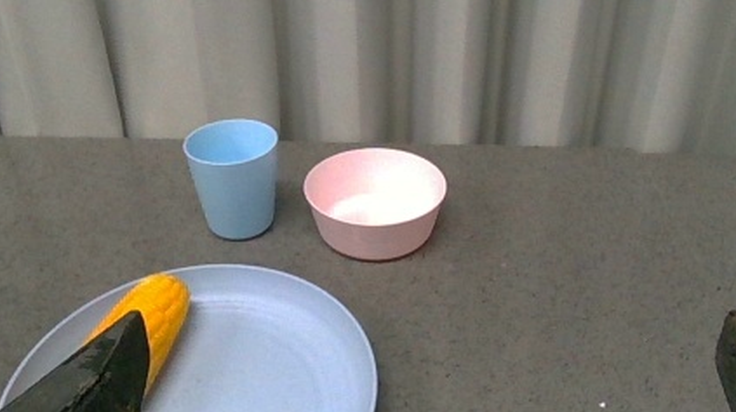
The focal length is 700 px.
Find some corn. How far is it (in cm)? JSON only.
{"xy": [159, 296], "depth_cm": 46.9}
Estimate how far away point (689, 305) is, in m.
0.511
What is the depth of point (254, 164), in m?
0.552
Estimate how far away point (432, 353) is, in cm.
47.3
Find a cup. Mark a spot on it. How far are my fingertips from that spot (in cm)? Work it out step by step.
Where the fingertips would meet: at (417, 329), depth: about 10.0 cm
Cup: at (247, 190), depth: about 56.4 cm
Forward = object depth - fingertip depth = 56.4 - 10.0 = 46.4 cm
Right of the fingertips: about -10.1 cm
Down from the fingertips: about -0.9 cm
Distance = sqrt(forward^2 + right^2 + down^2) = sqrt(46.4^2 + (-10.1)^2 + (-0.9)^2) = 47.5 cm
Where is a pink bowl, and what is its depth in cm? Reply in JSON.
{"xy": [374, 199], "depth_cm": 63.6}
